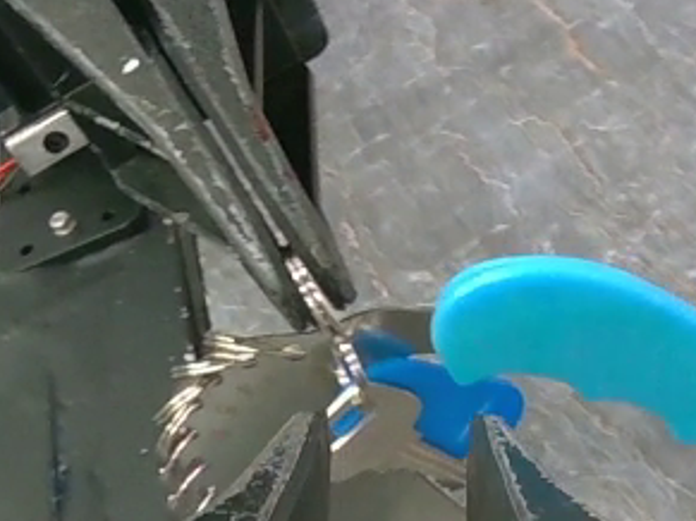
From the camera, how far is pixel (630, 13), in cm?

39.8 cm

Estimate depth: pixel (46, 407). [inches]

14.7 in

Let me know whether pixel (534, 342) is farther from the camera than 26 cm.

No

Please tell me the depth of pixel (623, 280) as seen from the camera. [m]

0.157 m

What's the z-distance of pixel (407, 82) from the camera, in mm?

419 mm

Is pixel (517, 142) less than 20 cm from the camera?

No

